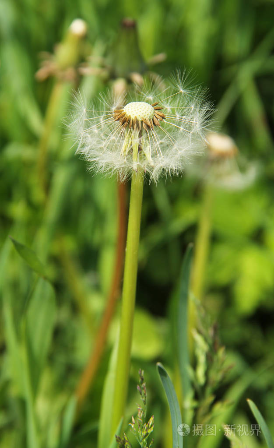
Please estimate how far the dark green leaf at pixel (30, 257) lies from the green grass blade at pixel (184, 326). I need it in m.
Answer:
0.060
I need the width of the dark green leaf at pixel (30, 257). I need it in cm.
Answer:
0.4
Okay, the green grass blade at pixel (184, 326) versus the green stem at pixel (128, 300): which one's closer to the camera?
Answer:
green stem
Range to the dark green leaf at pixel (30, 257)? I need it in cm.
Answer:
21.6
